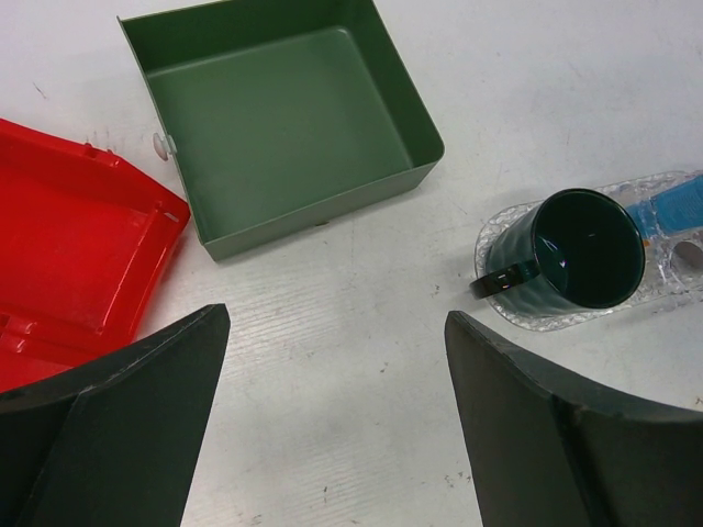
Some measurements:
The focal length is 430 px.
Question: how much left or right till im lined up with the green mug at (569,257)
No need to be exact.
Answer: Right: 19 cm

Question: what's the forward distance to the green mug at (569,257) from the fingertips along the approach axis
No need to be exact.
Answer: 16 cm

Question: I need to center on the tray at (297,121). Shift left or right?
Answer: Left

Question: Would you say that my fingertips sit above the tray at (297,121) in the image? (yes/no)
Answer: No

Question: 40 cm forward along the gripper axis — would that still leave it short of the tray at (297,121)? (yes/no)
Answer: No

